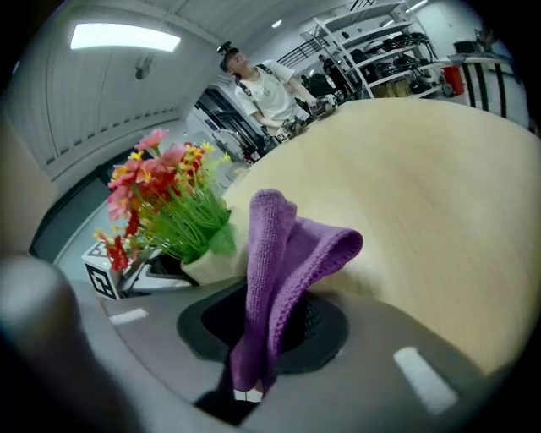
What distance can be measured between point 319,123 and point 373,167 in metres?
0.593

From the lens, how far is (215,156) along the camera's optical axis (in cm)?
236.6

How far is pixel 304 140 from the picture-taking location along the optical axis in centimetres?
49.2

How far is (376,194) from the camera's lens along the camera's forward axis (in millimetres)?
124

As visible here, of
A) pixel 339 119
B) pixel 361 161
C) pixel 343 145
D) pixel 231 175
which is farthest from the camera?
pixel 231 175

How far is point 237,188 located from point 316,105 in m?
0.664

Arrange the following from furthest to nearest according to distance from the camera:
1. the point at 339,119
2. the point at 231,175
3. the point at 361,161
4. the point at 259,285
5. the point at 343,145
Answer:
the point at 231,175 > the point at 339,119 > the point at 343,145 > the point at 361,161 > the point at 259,285

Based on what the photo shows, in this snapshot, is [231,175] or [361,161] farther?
[231,175]

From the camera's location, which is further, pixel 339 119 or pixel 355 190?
pixel 339 119

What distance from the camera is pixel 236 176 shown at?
2.658 ft

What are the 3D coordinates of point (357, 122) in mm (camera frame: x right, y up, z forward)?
(272, 284, 288)

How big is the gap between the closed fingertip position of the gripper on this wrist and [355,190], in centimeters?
15.9

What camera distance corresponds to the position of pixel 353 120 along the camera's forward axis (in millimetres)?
313

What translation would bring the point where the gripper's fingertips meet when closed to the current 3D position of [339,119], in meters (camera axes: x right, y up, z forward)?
(0.299, 0.444, 0.299)

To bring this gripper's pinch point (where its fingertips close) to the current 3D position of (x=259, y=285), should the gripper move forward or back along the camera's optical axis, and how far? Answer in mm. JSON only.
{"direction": "back", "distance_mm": 39}

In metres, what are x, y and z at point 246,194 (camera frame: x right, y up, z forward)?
(-0.089, 0.090, 0.521)

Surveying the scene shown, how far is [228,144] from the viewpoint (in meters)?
3.115

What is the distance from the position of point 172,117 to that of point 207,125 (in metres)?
1.160

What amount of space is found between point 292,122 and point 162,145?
2.706 m

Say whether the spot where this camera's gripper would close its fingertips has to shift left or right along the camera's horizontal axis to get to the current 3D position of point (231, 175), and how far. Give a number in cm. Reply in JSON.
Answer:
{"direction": "left", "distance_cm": 23.0}

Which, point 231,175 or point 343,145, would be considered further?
point 231,175

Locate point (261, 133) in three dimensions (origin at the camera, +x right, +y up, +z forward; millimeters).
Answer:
(-329, 4463, 6183)

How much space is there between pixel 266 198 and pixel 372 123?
0.381 metres

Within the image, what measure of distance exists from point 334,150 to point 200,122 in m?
4.306

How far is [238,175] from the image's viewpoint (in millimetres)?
798

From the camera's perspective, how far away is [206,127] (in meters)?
3.108

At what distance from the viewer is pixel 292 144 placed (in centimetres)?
58.6
